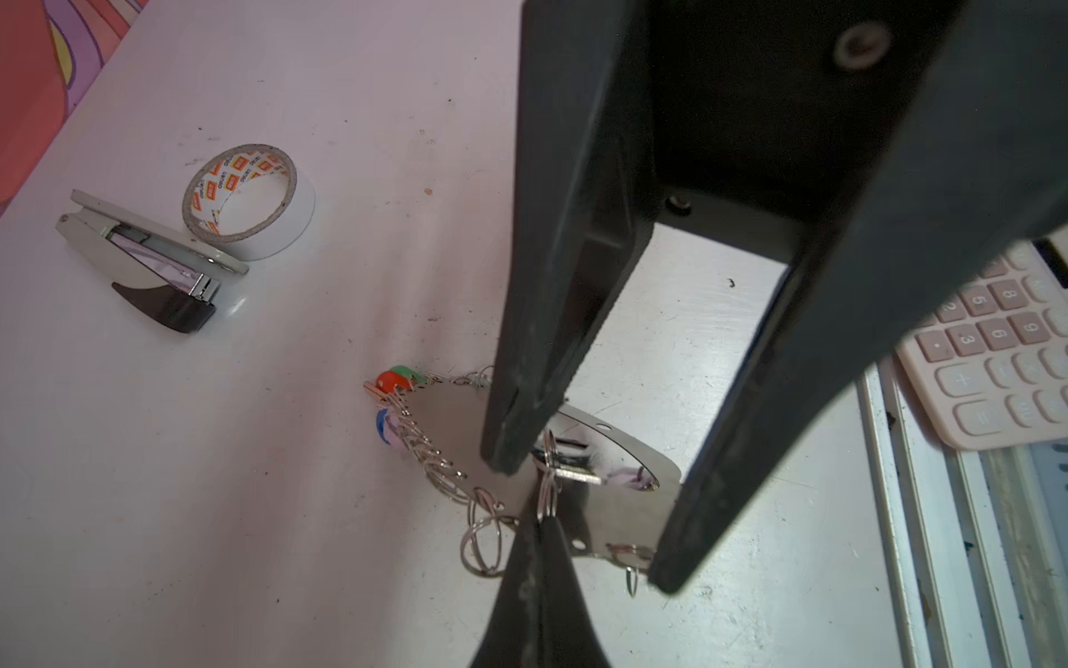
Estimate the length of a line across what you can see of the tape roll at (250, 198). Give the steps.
True size ≈ 9.6 cm
Edge pixels: (211, 160), (285, 246)
Size in pixels = √((285 − 211)² + (246 − 160)²) = 113 px
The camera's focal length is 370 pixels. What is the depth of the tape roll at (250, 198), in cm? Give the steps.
Depth = focal length × true size / size in pixels = 370 × 9.6 / 113 = 31.4 cm
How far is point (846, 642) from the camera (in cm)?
20.3
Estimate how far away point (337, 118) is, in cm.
34.9
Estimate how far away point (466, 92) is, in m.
0.35
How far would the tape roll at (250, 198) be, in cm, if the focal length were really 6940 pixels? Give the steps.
Depth = focal length × true size / size in pixels = 6940 × 9.6 / 113 = 589.6 cm
